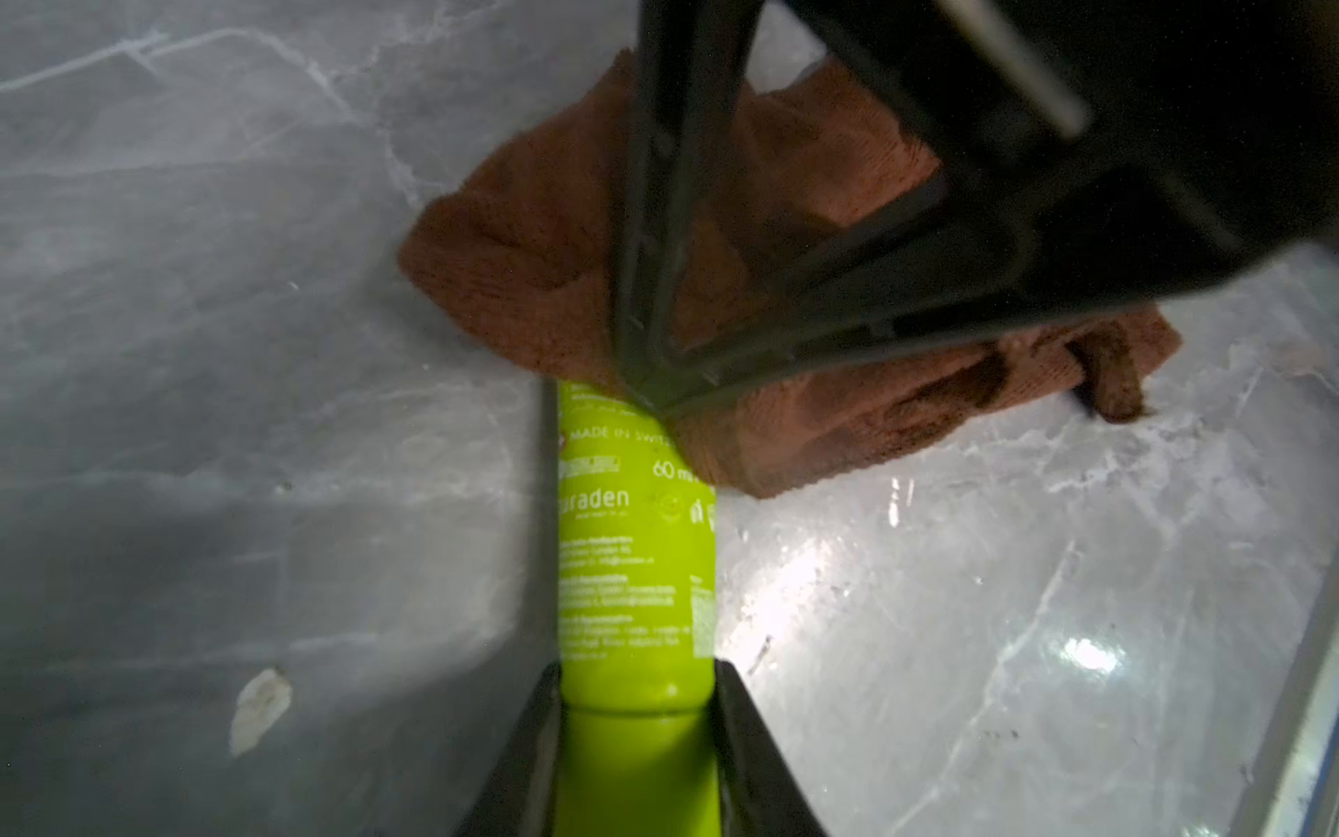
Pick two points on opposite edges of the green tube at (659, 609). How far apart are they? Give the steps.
True size: about 3.0 cm
Edges: (558, 609), (715, 609)
Size in pixels = 715 - 558 = 157 px
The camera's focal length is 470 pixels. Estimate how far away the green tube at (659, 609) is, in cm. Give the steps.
Depth = focal length * true size / size in pixels = 470 * 3.0 / 157 = 9.0 cm
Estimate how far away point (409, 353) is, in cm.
10.6
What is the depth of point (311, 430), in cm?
9.8
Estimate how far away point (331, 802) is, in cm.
8.6
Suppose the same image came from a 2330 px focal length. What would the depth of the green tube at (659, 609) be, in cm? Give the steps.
Depth = focal length * true size / size in pixels = 2330 * 3.0 / 157 = 44.5 cm
